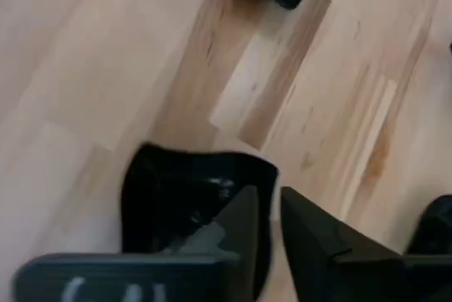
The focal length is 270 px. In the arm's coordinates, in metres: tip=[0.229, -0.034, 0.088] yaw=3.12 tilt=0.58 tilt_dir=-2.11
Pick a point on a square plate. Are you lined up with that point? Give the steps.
Square plate: at (191, 197)
Where the gripper would land: (225, 197)
Offset right in the image ≈ -0.025 m
Offset up in the image ≈ 0.000 m
Image right, in the arm's axes = (cos(yaw), sin(yaw)) = (cos(3.12), sin(3.12)) = (-1.000, 0.022)
Image up, in the arm's axes = (-sin(yaw), cos(yaw)) = (-0.022, -1.000)
Move = offset right × image right + offset up × image up = -0.025 × (-1.000, 0.022) + 0.000 × (-0.022, -1.000) = (0.025, -0.001) m
Target = tip + move = (0.229, -0.034) + (0.025, -0.001) = (0.254, -0.035) m
Length of the move = √(0.025² + (-0.001)²) = 0.025 m
Lined up (within 0.02 m)? 0.025 ≥ 0.02, so no
